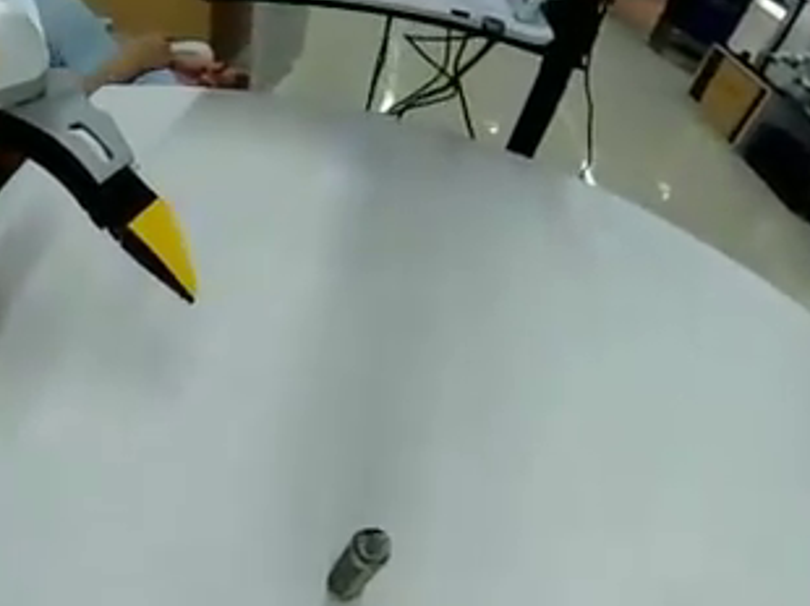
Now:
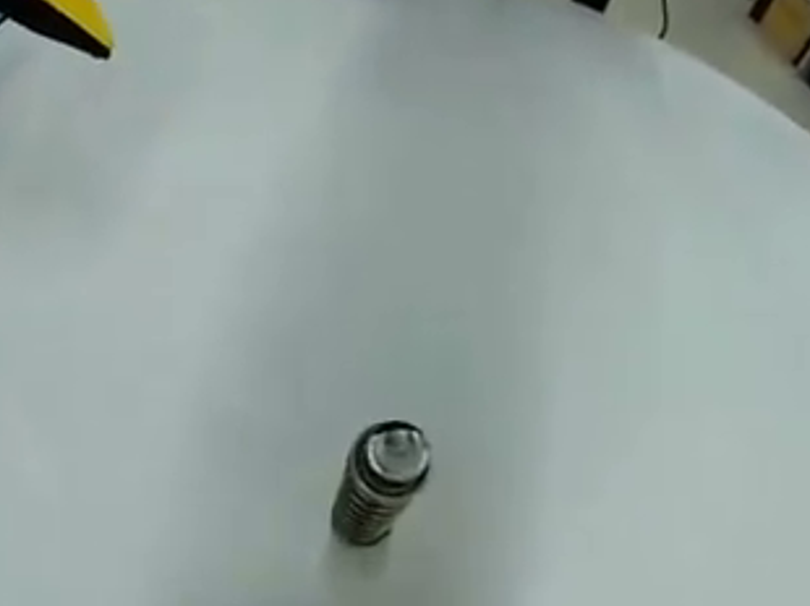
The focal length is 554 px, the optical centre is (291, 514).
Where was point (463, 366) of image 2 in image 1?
[410, 486]
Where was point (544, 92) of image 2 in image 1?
[483, 255]
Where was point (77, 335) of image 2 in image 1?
[149, 456]
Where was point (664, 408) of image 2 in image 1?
[552, 506]
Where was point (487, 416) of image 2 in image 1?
[425, 519]
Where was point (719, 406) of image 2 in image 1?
[597, 501]
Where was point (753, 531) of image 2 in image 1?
[623, 587]
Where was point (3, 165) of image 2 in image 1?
[71, 303]
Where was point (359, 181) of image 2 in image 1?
[342, 347]
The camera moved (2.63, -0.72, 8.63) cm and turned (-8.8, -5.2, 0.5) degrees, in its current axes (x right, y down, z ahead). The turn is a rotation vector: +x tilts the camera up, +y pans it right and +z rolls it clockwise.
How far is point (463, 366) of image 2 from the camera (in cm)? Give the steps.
Same point in image 1: (410, 486)
Lens distortion: too large to triangulate
Depth by eye ≈ 16.3 cm
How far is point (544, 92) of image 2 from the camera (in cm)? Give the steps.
Same point in image 1: (483, 255)
Lens distortion: too large to triangulate
Depth by eye ≈ 20.2 cm
